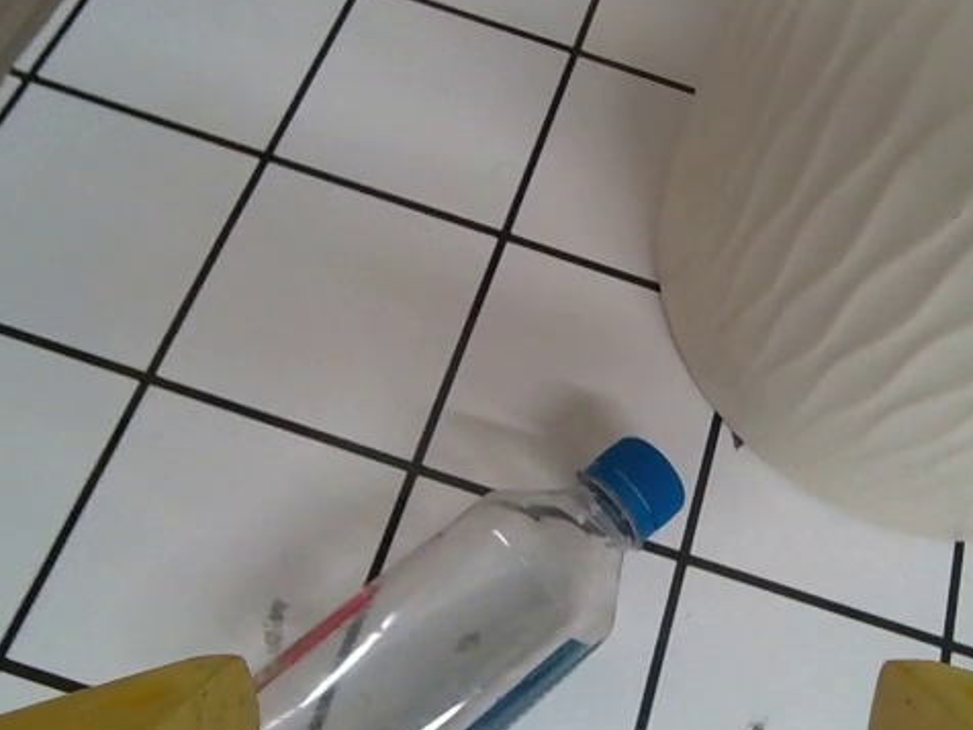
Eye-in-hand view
<question>If the camera pans steadily, which direction, left or right, keeps the bin at [924, 215] in view the longest?</question>
<answer>right</answer>
<question>If the bin at [924, 215] were pushed to the right in the image, would it end up nearer the photo's centre?</question>
<answer>no</answer>
<question>Would shoving the blue cap at [638, 487] rightward bring it closer to the middle of the picture?</question>
<answer>no</answer>
